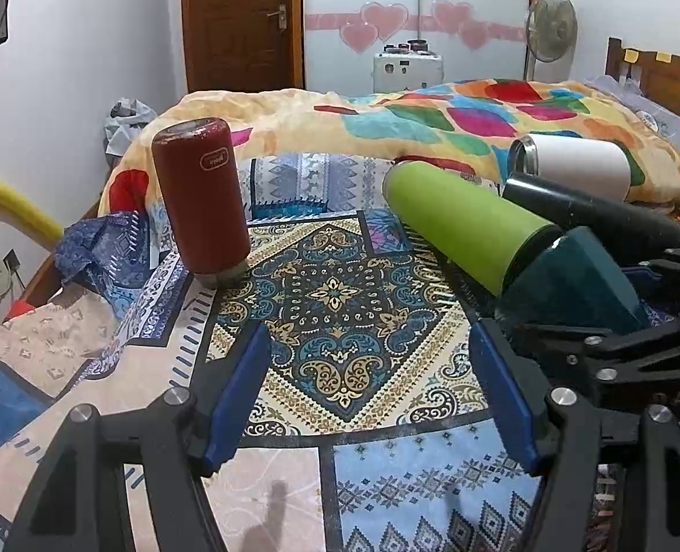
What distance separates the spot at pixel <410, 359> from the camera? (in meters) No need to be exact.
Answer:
0.21 m from the camera.
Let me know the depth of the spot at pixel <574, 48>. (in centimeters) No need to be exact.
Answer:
About 137 cm.
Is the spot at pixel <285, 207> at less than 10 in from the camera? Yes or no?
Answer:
No.
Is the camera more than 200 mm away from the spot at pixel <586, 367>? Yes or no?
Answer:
No.
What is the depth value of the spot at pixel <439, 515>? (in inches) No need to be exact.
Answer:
Estimated at 5 in.
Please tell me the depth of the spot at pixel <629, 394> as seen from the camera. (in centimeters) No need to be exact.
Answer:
Around 9 cm.
